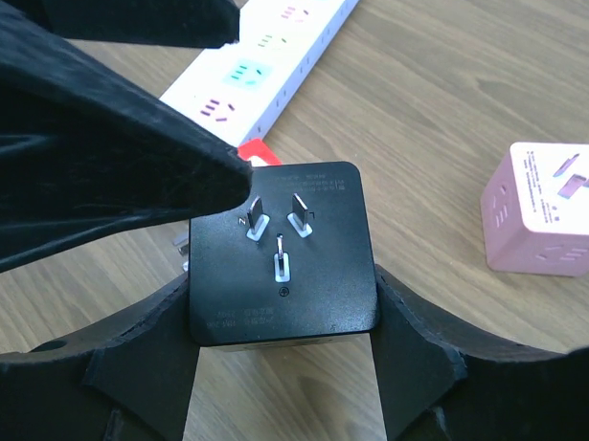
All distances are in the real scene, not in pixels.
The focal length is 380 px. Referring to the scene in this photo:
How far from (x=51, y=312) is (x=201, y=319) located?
181 mm

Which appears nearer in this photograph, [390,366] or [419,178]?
[390,366]

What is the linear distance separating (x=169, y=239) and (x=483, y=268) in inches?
8.33

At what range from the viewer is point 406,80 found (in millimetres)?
328

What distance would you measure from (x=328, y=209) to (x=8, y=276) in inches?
9.63

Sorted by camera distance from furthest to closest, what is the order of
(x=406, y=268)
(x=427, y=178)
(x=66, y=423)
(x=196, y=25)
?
(x=427, y=178)
(x=406, y=268)
(x=196, y=25)
(x=66, y=423)

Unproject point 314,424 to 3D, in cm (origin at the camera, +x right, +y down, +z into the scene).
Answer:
(1.1, 11.2, 20.4)

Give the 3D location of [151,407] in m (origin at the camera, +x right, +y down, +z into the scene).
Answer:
(-0.036, 0.047, 0.094)

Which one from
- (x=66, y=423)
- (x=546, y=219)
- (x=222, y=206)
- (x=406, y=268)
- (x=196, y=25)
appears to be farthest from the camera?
(x=406, y=268)

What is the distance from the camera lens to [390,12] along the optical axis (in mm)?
375

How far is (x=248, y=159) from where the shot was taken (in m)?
0.217

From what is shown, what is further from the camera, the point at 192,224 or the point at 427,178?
the point at 427,178

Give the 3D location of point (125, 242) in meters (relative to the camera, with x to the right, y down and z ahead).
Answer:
(-0.117, 0.015, 0.264)

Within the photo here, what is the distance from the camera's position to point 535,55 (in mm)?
337

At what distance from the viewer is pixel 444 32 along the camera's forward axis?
0.358 meters

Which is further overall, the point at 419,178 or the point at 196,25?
the point at 419,178

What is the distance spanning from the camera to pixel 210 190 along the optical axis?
8.1 centimetres

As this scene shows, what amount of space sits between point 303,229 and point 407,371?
0.181ft

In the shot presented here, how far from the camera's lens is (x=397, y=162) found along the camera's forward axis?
0.941 feet

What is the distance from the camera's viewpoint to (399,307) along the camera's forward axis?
98 mm

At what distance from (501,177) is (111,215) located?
0.224 metres

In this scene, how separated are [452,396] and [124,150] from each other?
71 millimetres

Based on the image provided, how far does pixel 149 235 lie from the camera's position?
0.266 meters
